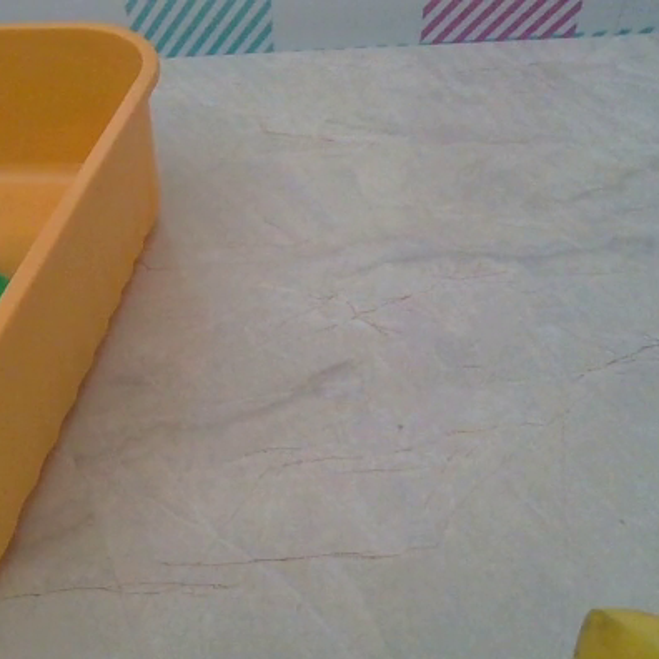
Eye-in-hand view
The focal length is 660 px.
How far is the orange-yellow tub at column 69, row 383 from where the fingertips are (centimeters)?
12.5
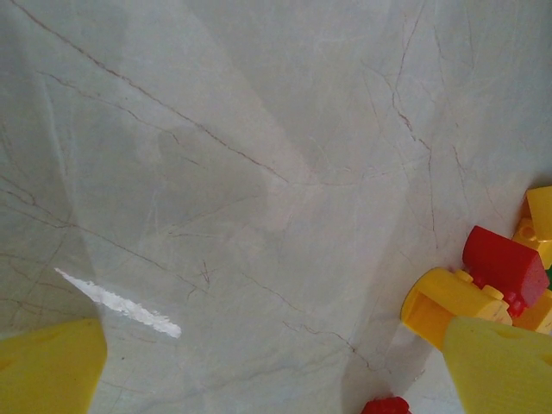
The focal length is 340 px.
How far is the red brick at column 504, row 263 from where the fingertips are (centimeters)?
14.3
